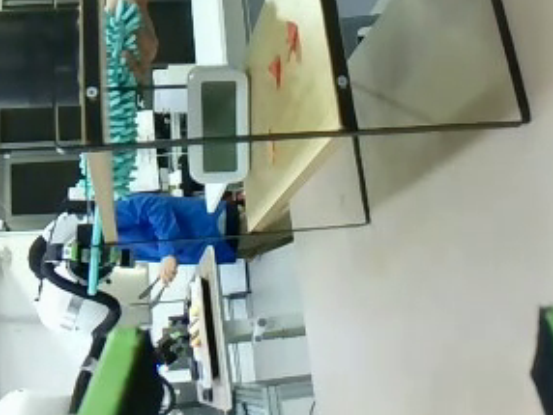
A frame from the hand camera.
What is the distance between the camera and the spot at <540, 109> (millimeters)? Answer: 509 mm.
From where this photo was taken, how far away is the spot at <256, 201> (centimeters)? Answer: 80.2 cm.
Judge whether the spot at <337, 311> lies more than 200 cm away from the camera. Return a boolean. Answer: False
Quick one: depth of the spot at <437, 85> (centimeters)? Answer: 67.7 cm.
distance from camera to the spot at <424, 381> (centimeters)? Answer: 76.7 cm.
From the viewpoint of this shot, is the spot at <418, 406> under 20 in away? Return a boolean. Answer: False
